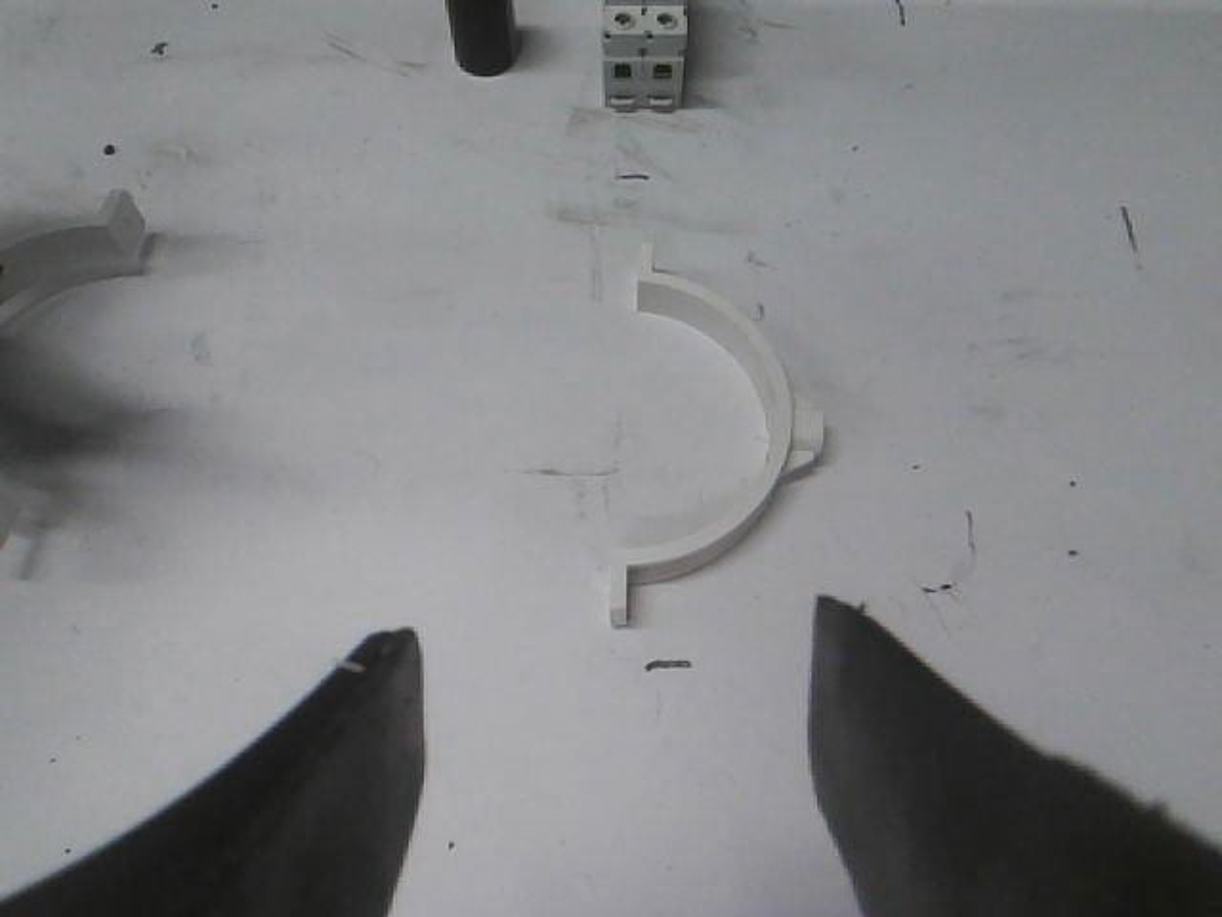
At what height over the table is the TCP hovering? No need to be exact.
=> approx. 20 centimeters
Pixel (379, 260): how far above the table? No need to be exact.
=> approx. 0 centimeters
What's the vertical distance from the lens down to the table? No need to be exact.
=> approx. 32 centimeters
